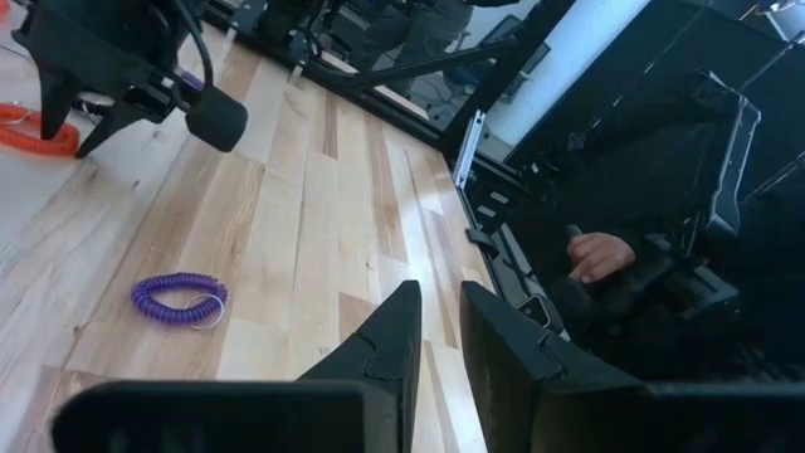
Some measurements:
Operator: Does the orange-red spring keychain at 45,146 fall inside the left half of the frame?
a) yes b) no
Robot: a)
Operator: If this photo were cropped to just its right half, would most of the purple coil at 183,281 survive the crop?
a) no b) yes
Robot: a)
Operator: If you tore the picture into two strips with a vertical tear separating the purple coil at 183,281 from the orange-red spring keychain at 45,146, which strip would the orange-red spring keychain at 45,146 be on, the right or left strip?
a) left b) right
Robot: a)
